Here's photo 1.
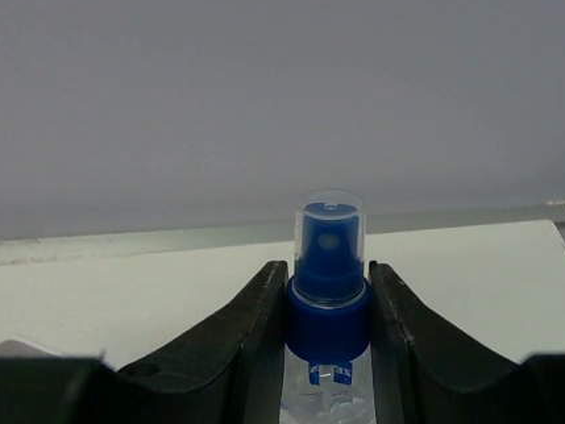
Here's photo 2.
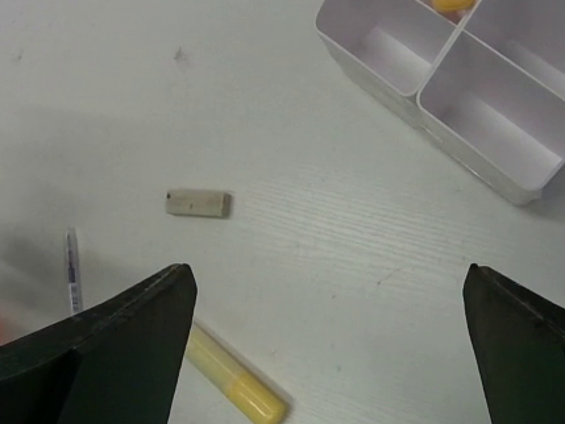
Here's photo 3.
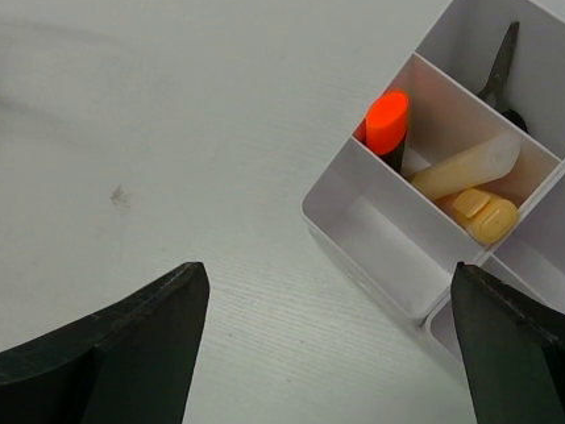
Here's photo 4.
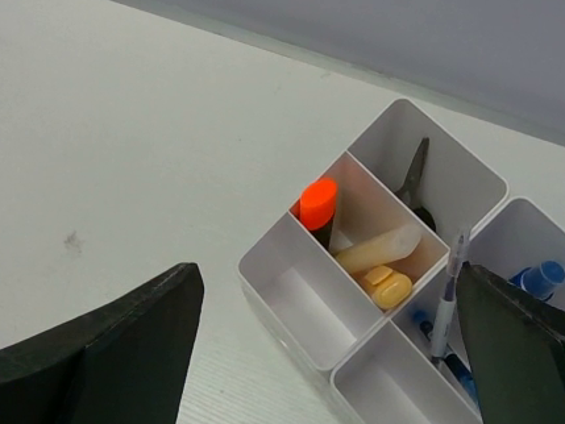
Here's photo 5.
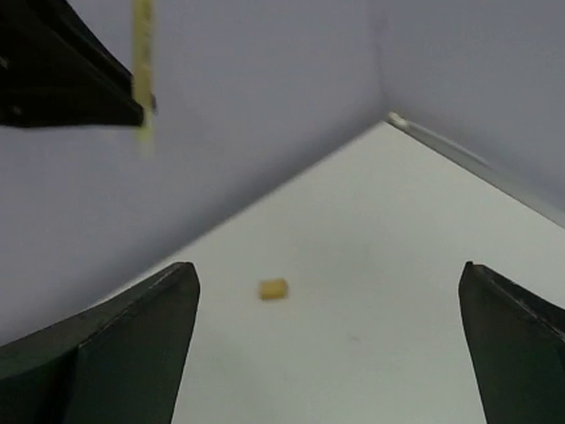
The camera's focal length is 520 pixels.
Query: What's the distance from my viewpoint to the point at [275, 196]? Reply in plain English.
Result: The distance from the camera to the point at [275, 196] is 799 millimetres.
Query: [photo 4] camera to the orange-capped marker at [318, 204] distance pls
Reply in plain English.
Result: Looking through the camera, the orange-capped marker at [318, 204] is about 323 millimetres away.
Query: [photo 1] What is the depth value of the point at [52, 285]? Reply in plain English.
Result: The range from the camera to the point at [52, 285] is 374 millimetres.
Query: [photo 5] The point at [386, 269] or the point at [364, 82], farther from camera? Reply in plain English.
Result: Of the point at [386, 269] and the point at [364, 82], the one with the larger depth is the point at [364, 82].
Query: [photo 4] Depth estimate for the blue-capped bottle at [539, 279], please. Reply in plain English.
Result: The blue-capped bottle at [539, 279] appears at a camera distance of 273 millimetres.
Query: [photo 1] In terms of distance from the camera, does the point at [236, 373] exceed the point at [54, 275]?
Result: no
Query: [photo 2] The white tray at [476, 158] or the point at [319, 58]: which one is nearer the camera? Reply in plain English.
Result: The white tray at [476, 158] and the point at [319, 58] differ in depth, and the closer of them is the white tray at [476, 158].
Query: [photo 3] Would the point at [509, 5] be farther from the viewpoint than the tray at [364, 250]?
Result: no
